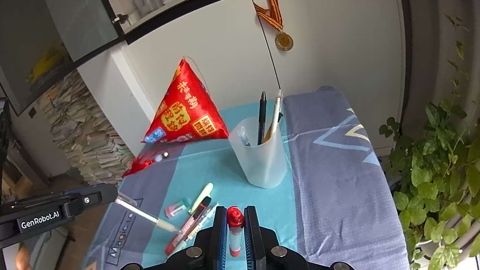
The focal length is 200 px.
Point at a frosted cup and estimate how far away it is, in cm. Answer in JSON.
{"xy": [263, 163], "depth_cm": 29.2}
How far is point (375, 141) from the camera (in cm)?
79.6
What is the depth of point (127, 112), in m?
0.792
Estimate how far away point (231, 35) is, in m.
0.594
